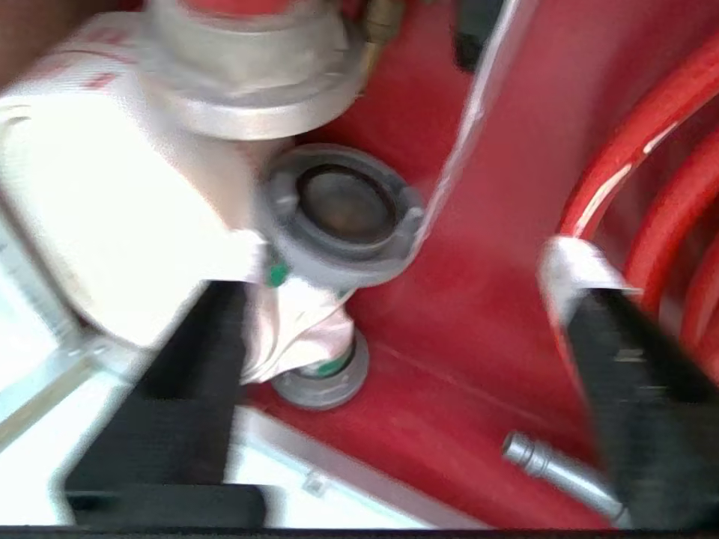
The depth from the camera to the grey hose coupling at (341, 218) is 29.9 cm.
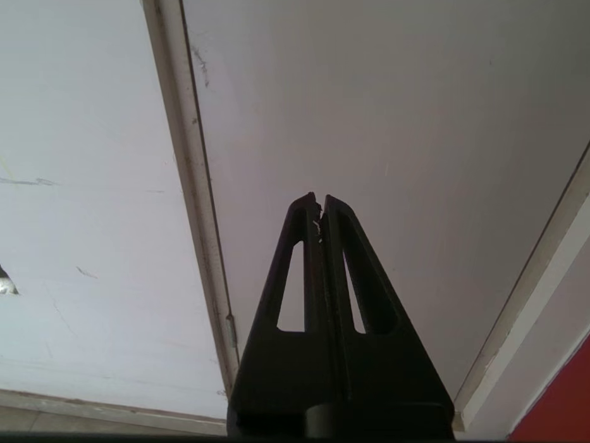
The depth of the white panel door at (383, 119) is 52.4 cm.
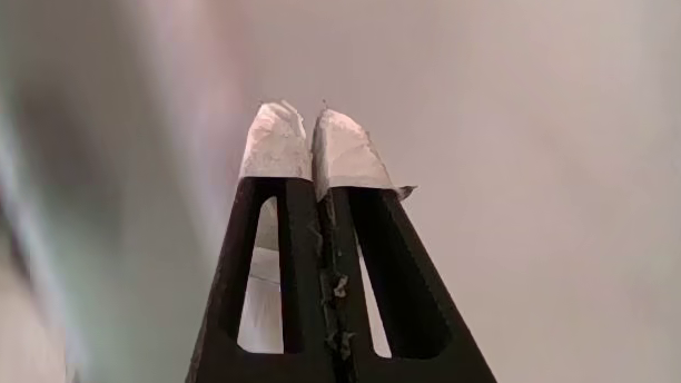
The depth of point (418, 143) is 46.8 cm.
